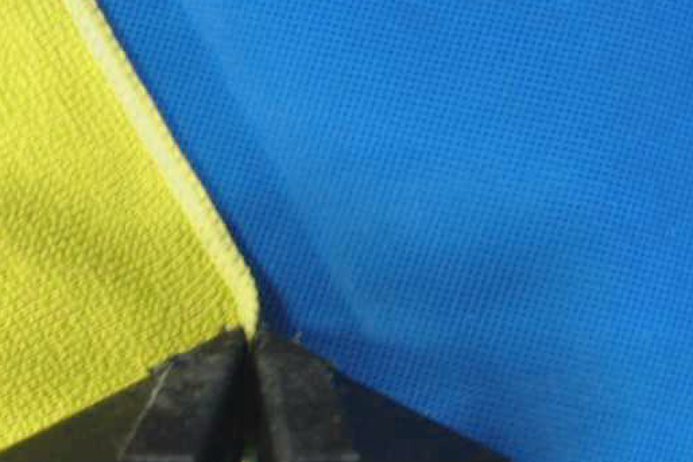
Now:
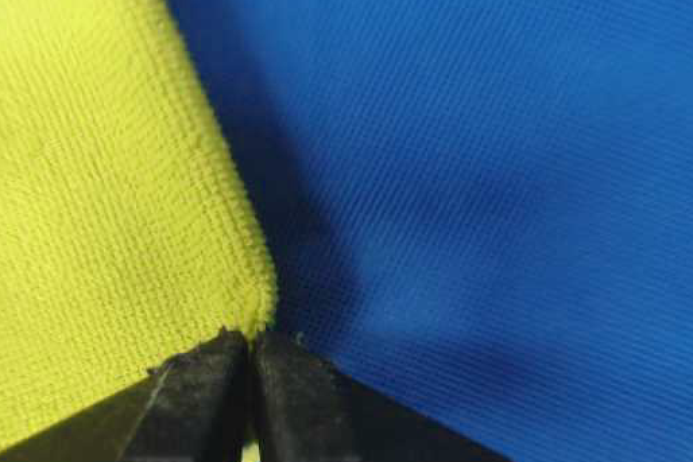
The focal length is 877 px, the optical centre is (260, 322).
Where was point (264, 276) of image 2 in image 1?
moved
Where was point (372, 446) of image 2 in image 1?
on the gripper
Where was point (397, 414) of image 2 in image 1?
on the gripper
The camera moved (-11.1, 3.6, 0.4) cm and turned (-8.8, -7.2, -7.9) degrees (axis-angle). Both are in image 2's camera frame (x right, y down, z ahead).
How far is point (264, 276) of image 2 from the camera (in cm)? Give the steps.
Same point in image 1: it moved, so can't triangulate
Depth ~ 15.2 cm
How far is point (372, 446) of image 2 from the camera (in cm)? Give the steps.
Same point in image 1: it moves with the camera, so can't triangulate
Depth ~ 9.4 cm
